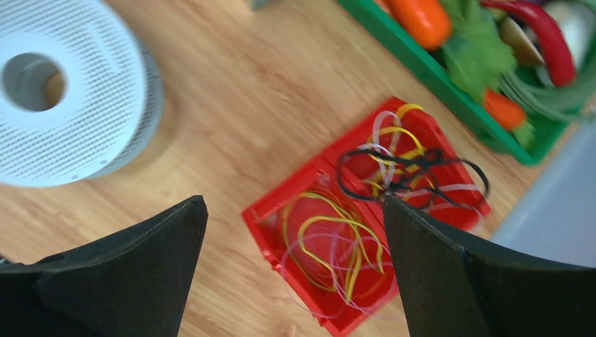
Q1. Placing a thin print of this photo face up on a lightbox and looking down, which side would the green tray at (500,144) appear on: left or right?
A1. right

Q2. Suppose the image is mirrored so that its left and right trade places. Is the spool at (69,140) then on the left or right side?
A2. right

